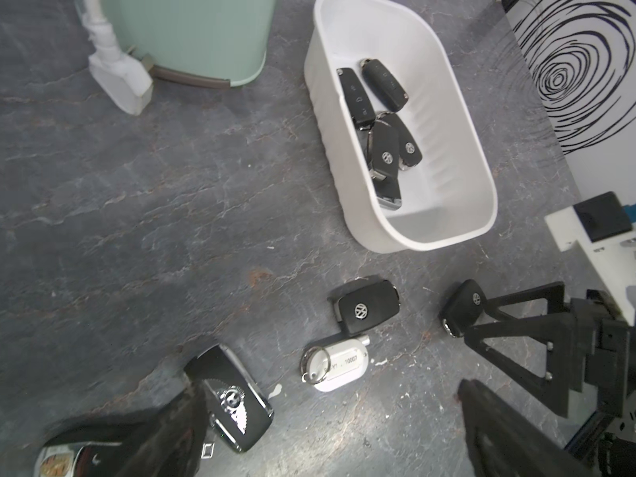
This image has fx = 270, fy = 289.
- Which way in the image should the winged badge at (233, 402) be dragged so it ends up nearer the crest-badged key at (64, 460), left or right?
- Left.
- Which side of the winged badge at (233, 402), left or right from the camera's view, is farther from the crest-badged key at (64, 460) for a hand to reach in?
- Right.
